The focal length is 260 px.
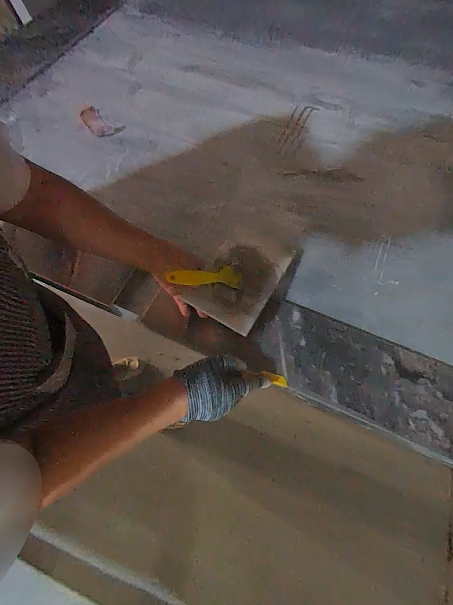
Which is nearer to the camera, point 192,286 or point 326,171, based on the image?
point 192,286

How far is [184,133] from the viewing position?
2.108 ft

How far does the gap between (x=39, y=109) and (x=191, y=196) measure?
0.477 meters

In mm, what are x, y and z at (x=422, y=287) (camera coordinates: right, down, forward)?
(364, -29, 490)

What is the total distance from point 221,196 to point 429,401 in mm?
536

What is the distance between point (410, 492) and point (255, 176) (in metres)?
1.350

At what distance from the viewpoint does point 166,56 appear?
748mm

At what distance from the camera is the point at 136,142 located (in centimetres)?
63.8

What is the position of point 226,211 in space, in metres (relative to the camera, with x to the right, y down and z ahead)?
(0.000, -0.196, 0.573)

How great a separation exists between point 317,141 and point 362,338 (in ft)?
1.622

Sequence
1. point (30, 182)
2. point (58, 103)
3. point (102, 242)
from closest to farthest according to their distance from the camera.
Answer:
1. point (30, 182)
2. point (102, 242)
3. point (58, 103)

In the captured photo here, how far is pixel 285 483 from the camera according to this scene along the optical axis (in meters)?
1.104

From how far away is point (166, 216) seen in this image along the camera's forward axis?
56.1 cm

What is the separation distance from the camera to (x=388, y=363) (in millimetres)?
433

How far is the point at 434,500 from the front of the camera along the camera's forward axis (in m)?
1.088

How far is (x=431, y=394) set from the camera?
415 mm

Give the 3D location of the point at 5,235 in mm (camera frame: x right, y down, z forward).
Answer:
(-326, -99, 390)

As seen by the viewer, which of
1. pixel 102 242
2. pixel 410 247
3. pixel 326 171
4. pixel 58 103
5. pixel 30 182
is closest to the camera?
pixel 30 182

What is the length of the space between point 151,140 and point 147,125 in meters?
0.058

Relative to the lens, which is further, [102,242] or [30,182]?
[102,242]

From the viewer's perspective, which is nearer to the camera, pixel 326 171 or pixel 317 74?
pixel 326 171

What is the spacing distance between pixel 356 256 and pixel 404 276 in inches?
3.67

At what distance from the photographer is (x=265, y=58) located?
0.744m
